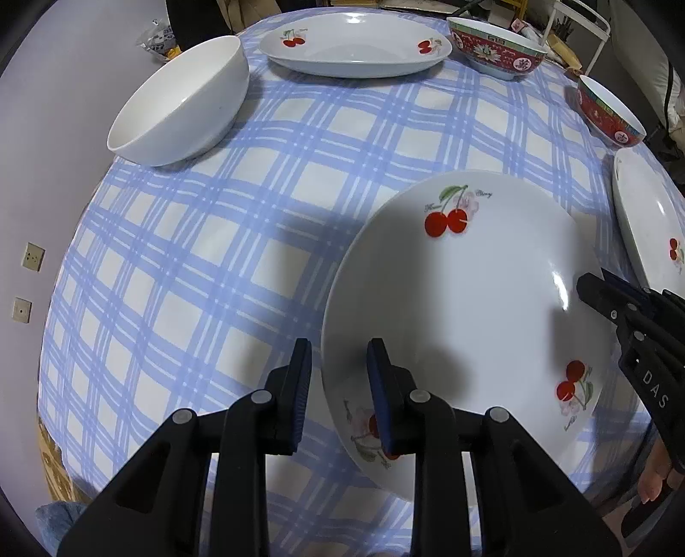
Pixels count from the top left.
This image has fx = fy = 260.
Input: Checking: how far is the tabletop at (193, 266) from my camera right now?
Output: 0.154m.
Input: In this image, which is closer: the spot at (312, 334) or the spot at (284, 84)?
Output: The spot at (312, 334).
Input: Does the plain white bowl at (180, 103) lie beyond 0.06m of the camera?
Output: Yes.
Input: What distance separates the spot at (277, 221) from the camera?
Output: 0.157m.
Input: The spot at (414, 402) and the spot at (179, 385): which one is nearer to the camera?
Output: The spot at (414, 402).
